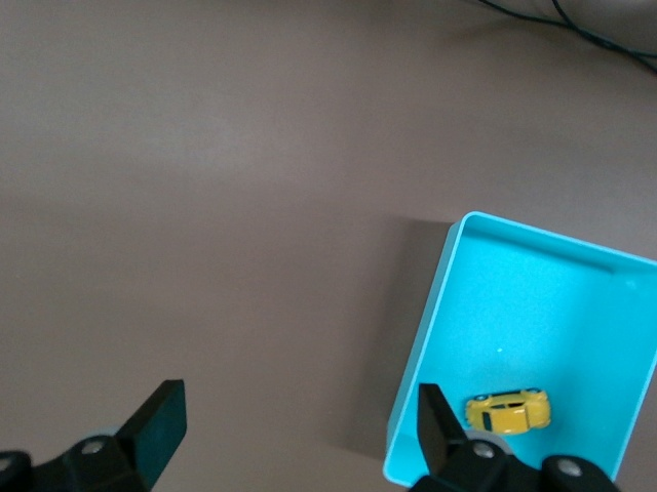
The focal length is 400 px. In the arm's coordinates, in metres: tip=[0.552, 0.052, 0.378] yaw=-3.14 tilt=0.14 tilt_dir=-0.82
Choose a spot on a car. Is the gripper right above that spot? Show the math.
Car: pixel (511, 412)
Spot straight below the gripper: (346, 286)
Offset right in the image ≈ 0.209 m
Offset up in the image ≈ -0.158 m
Image right, in the arm's axes = (cos(yaw), sin(yaw)) = (cos(-3.14), sin(-3.14)) = (-1.000, -0.002)
Image up, in the arm's axes = (-sin(yaw), cos(yaw)) = (0.002, -1.000)
Move = offset right × image right + offset up × image up = 0.209 × (-1.000, -0.002) + (-0.158) × (0.002, -1.000) = (-0.209, 0.158) m
New position = tip + move = (0.552, 0.052) + (-0.209, 0.158) = (0.343, 0.210) m
Distance to move = √((-0.209)² + 0.158²) = 0.262 m
Lined up (within 0.02 m)? 0.262 ≥ 0.02, so no
